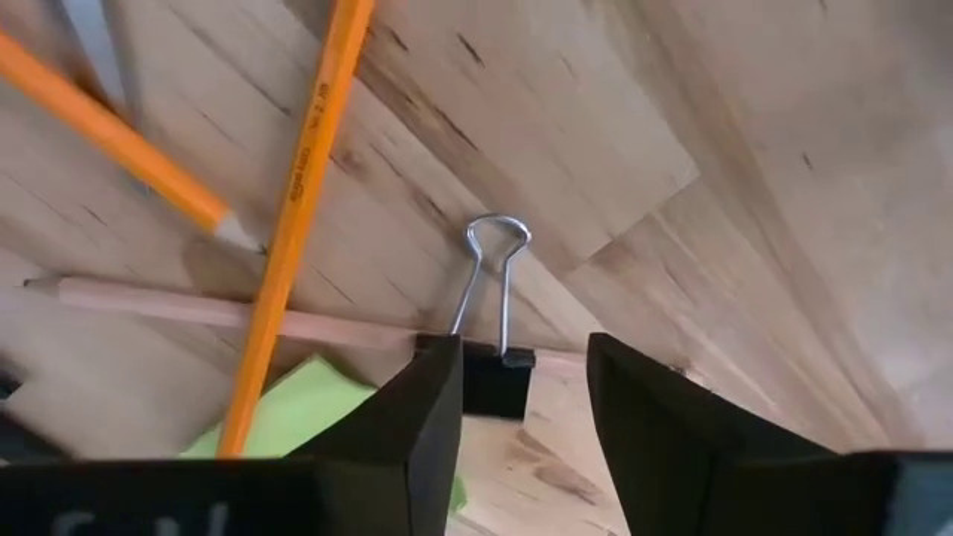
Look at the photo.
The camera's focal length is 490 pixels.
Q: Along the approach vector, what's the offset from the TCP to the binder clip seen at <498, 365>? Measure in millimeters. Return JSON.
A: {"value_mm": 21}
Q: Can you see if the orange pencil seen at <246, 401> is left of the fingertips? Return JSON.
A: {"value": true}
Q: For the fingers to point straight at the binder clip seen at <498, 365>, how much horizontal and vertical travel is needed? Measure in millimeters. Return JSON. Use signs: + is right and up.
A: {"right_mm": -6, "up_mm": -16}
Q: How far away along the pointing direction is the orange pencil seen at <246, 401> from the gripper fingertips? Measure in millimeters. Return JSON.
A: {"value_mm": 18}
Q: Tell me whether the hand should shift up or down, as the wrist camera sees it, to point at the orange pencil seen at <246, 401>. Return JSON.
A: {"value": "down"}
